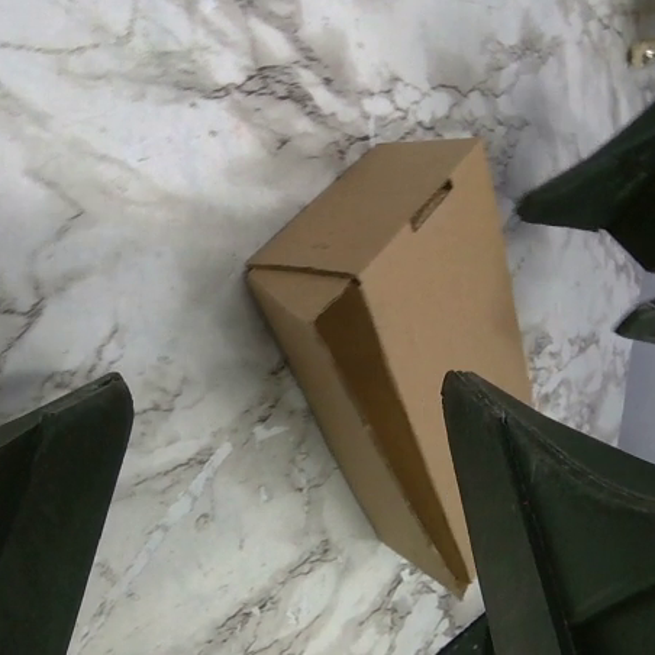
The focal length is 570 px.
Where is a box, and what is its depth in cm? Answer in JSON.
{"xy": [381, 289], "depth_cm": 17.7}
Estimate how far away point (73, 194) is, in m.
0.15
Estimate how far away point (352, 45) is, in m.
0.23
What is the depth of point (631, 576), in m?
0.06
